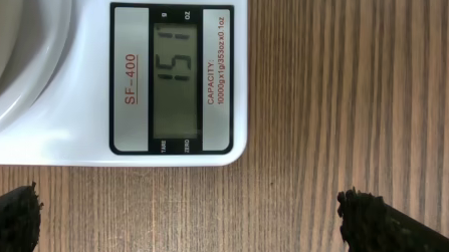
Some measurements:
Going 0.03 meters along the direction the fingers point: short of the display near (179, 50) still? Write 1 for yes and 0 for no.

1

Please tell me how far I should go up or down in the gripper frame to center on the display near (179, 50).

0.024 meters up

